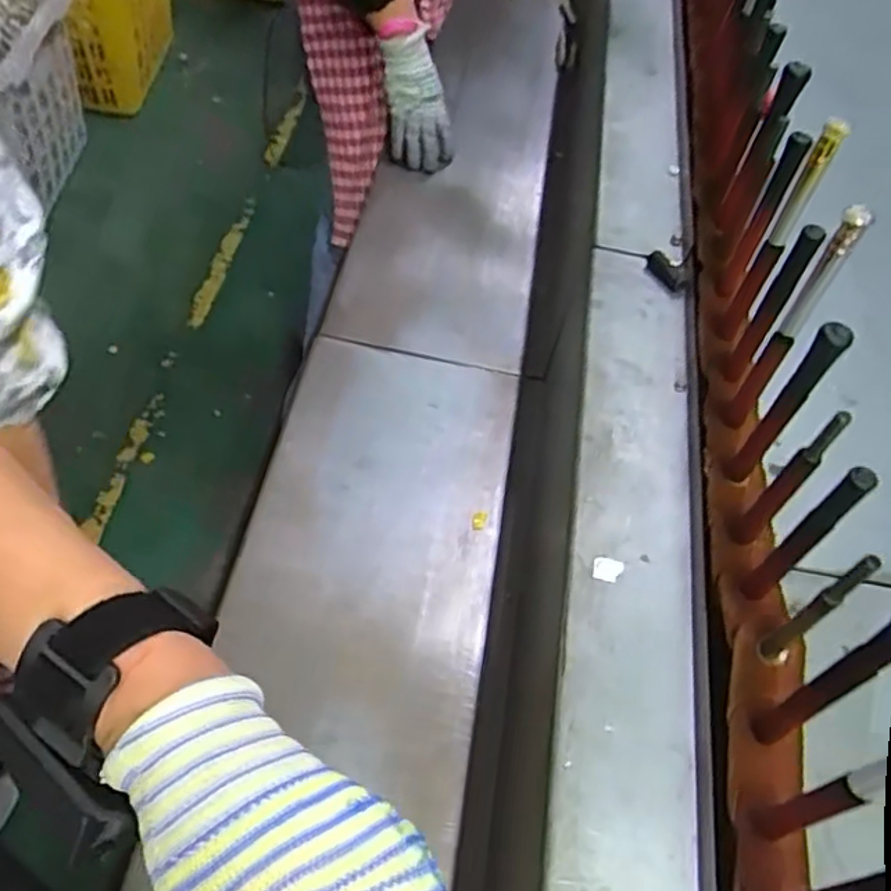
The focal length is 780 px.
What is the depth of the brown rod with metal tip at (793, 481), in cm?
51.2
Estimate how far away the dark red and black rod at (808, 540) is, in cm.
47.7
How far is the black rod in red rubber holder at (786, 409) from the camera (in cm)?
53.7
